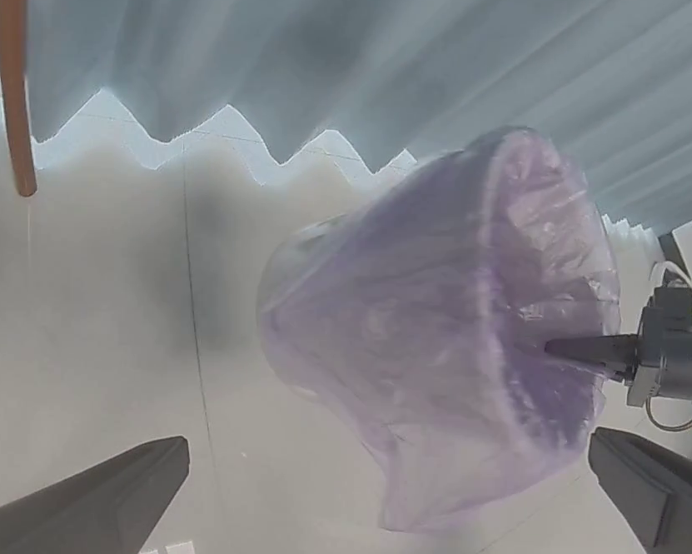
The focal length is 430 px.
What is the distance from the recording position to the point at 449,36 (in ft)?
1.873

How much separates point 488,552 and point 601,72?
89.2cm

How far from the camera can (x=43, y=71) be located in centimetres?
37.4

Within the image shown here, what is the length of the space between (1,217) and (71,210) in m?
0.092

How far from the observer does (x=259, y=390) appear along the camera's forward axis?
0.594 m

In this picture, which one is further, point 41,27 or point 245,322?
point 245,322

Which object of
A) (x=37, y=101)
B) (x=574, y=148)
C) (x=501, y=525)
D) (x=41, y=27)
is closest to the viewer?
(x=41, y=27)

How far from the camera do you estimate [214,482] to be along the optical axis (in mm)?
517

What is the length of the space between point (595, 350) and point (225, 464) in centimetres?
46.5

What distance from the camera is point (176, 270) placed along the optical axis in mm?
580

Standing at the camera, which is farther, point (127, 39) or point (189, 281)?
point (189, 281)

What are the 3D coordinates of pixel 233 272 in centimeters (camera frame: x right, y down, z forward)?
(-16.5, -0.5, 62.8)

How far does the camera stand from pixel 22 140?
1.255 feet

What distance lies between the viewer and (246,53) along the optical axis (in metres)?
0.521

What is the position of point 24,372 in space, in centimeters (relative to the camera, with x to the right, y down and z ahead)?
(-37.0, 11.8, 43.5)

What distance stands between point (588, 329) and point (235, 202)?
54.2cm

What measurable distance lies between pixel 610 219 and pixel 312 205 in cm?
129.7

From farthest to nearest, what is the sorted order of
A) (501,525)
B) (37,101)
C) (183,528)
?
(501,525) > (183,528) > (37,101)

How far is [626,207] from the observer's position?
136.3 centimetres

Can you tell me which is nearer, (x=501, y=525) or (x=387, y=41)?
(x=387, y=41)

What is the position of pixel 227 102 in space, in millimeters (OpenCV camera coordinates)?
(-188, -268, 629)

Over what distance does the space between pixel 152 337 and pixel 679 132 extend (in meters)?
1.260

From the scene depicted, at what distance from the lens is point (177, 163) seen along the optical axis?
0.627m
